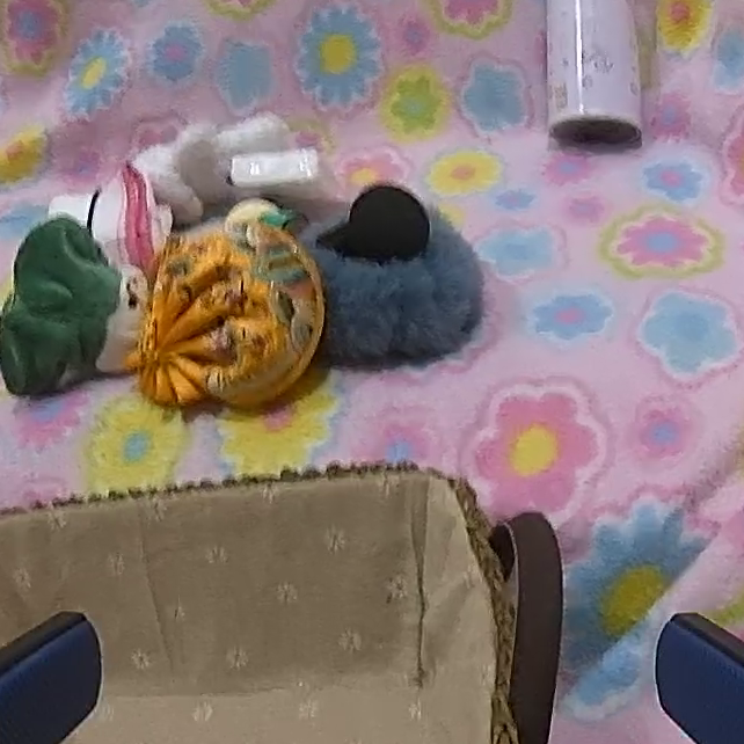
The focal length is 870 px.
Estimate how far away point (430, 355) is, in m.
0.39
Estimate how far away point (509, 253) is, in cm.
46.2
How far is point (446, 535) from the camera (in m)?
0.32
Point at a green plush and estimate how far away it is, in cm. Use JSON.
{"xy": [71, 312], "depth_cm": 38.7}
